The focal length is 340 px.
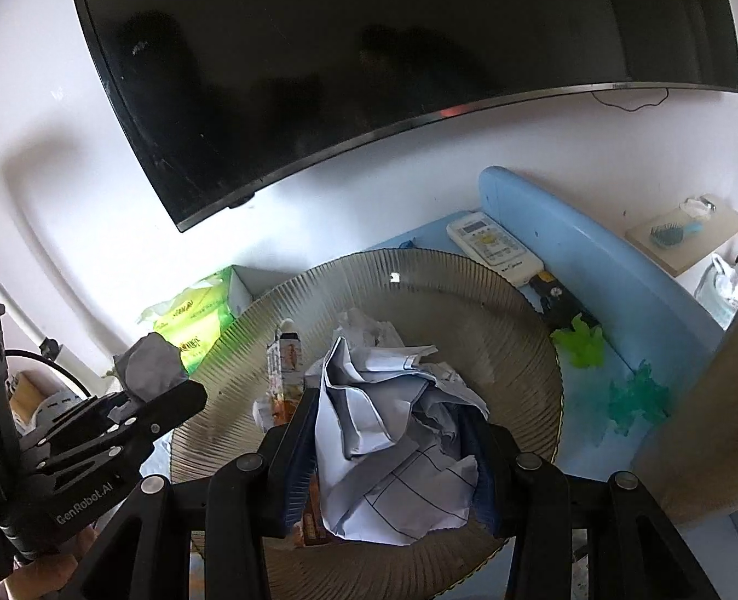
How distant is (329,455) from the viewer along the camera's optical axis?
0.292ft

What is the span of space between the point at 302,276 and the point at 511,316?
18.1cm

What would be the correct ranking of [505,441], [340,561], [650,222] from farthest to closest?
[650,222] → [340,561] → [505,441]

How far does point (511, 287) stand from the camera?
0.207 m

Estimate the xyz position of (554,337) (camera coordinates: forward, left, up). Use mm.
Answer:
(234, -144, -29)

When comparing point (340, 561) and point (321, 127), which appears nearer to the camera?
point (340, 561)

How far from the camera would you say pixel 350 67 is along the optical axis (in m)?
0.214

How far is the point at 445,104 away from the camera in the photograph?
245mm

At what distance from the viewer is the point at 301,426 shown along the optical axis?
92 millimetres

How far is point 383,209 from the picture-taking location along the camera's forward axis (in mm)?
406

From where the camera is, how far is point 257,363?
0.286m

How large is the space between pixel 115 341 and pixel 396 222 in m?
0.467

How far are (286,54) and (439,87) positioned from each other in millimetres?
125

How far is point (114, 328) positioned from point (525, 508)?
55.2 cm

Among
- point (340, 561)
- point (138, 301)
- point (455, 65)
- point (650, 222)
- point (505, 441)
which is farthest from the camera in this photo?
point (650, 222)

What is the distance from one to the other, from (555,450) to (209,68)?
0.325 meters

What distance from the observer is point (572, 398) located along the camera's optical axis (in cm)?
20.0

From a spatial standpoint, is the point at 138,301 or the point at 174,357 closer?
the point at 174,357

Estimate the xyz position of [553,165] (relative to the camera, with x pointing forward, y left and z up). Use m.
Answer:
(0.403, -0.260, 0.195)

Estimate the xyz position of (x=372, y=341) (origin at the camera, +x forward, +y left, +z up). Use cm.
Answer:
(24.2, -0.2, -3.0)

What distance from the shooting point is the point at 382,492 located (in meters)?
0.086

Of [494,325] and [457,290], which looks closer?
[494,325]

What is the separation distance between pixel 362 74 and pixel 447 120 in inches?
6.44
